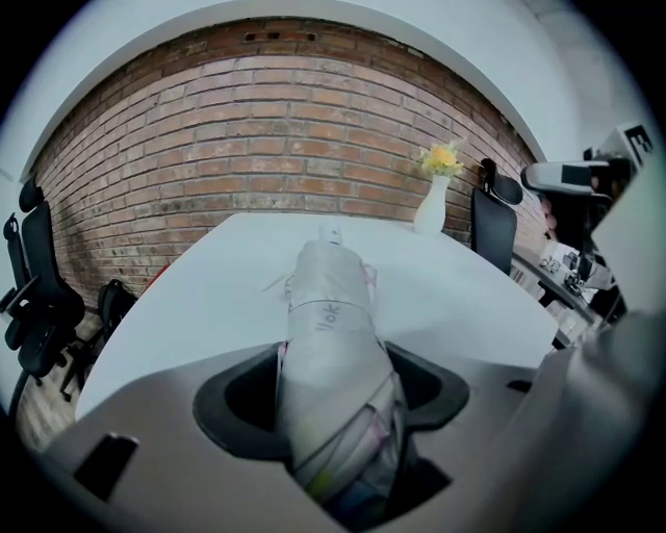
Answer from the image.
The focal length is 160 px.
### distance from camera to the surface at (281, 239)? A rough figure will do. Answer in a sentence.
Seen from the camera, the surface at (281, 239) lies at a depth of 34 cm.

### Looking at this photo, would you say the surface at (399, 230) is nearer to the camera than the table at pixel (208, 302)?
no

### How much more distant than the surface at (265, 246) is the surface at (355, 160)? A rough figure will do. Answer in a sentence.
Taking the surface at (265, 246) as the reference, the surface at (355, 160) is farther away by 16 cm.

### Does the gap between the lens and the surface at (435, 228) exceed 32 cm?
yes

